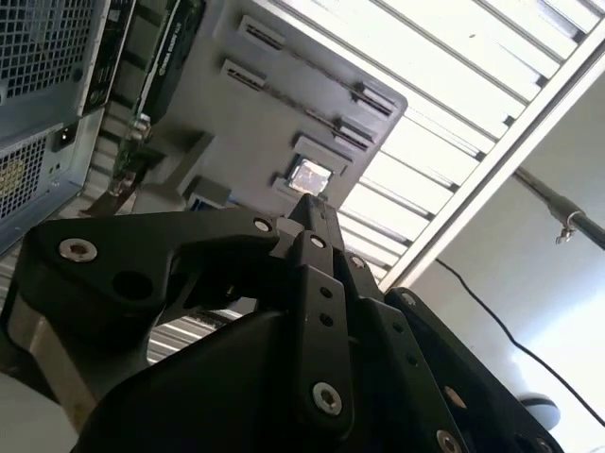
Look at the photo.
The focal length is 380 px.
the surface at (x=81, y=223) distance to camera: 77mm
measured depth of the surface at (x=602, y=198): 1243mm
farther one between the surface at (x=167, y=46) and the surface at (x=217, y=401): the surface at (x=167, y=46)
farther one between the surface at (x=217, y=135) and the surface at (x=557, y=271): the surface at (x=557, y=271)
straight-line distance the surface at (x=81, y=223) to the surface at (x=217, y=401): 46mm
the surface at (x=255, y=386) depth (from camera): 67mm
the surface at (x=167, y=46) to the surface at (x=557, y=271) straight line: 1599mm
